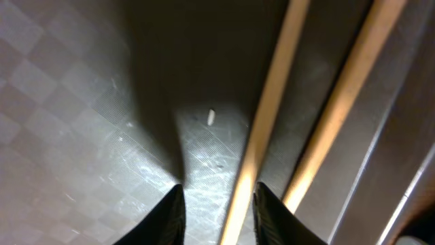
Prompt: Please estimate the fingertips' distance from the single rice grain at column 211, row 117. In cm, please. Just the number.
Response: 3.7

